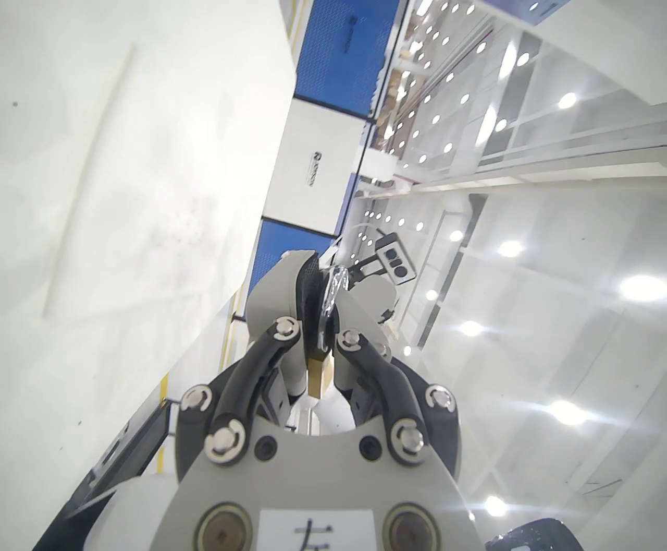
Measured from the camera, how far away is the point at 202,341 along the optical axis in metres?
2.69

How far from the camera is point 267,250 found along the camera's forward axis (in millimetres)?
3171

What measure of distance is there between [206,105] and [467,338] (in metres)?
4.99

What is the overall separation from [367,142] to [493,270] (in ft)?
9.50

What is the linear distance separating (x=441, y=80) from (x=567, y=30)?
3.72 metres

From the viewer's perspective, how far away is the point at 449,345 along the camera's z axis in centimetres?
465.3

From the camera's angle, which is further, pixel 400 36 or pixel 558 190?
pixel 558 190

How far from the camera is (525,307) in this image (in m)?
3.44

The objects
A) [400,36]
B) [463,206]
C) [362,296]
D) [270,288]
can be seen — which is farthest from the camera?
[463,206]

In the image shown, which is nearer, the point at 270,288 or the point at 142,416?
the point at 270,288

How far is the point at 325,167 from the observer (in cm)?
287.7

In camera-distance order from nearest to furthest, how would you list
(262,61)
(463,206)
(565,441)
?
(262,61), (565,441), (463,206)

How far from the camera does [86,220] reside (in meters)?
0.16

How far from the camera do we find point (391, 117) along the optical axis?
5854 millimetres

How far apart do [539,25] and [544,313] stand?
3268mm

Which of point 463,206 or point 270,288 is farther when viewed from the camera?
point 463,206

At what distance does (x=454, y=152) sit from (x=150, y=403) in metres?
6.08

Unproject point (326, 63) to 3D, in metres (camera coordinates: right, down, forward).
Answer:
(0.036, -2.278, 2.583)

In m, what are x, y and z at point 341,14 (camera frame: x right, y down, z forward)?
(0.186, -2.711, 2.418)

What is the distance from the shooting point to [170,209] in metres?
0.26

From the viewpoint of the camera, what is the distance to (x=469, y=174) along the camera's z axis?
436.5 cm

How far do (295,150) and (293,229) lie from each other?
90.9cm

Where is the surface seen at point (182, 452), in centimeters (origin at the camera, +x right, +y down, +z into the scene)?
(-3.6, 4.5, 6.1)
